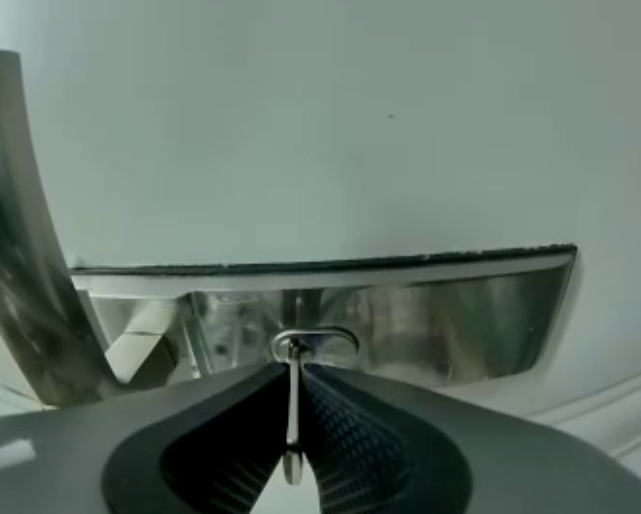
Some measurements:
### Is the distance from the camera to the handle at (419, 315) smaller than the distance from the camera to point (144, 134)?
Nope.

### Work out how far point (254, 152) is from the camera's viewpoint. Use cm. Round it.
10

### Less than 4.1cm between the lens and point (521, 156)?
Nope.

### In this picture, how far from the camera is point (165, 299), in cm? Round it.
11

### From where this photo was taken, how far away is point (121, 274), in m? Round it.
0.12

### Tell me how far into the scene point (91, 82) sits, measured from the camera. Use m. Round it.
0.08

